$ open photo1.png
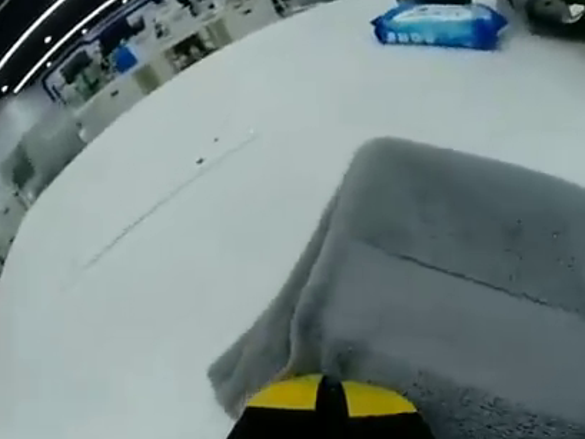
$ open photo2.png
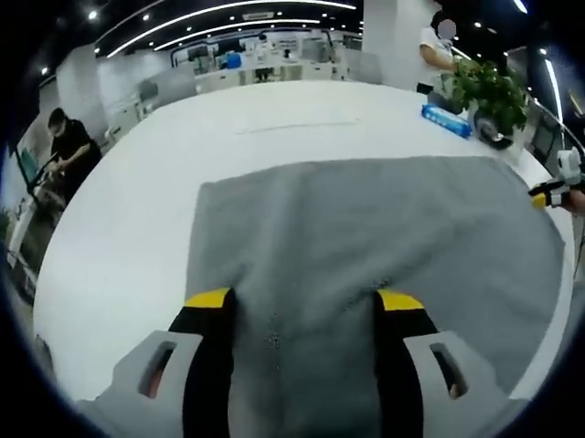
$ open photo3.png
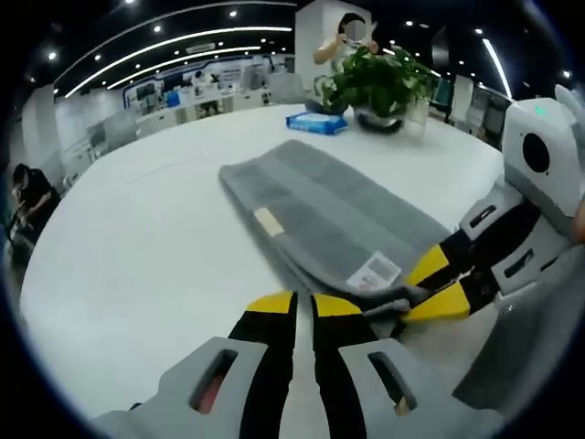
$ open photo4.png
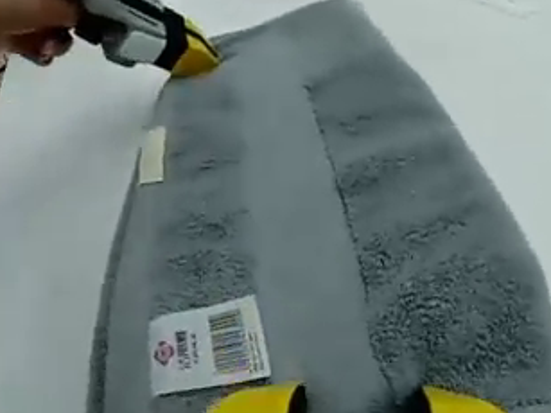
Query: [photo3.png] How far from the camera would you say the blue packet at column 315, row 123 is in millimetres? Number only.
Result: 506
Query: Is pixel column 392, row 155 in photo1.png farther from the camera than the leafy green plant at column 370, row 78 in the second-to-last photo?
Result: No.
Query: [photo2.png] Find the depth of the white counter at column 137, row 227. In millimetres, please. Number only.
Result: 164
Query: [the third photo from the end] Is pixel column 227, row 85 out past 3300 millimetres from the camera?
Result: No.
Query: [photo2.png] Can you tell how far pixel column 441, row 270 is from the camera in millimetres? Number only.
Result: 120
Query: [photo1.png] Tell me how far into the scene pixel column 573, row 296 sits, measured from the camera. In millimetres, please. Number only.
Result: 83
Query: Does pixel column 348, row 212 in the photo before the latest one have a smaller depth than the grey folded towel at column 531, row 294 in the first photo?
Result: No.
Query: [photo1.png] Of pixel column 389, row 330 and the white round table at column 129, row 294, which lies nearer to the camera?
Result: pixel column 389, row 330
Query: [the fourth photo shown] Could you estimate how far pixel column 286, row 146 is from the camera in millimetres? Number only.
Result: 190
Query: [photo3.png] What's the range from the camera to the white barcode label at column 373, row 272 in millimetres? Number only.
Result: 154
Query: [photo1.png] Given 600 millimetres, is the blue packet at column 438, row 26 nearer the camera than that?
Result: Yes.
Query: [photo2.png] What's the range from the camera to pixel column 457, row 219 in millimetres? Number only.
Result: 158
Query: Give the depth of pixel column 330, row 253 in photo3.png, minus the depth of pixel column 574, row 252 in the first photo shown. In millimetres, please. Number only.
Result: 83
